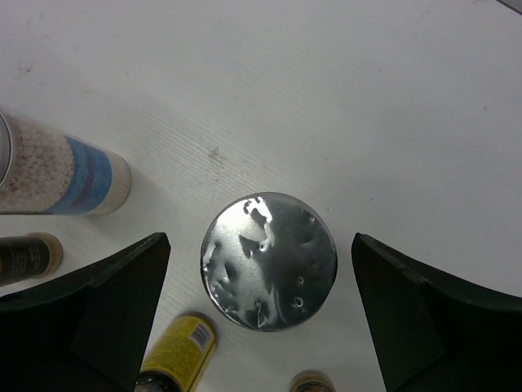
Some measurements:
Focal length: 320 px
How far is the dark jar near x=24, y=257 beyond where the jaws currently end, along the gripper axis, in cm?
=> ~3.8 cm
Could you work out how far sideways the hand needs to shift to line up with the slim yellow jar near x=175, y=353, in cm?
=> 5.2 cm to the left
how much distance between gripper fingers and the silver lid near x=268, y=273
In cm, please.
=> ~2.3 cm
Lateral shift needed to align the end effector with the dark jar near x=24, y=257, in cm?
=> 17.6 cm to the left
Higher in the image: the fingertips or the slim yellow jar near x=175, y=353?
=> the fingertips
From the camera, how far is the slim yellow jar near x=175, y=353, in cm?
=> ~20.2 cm
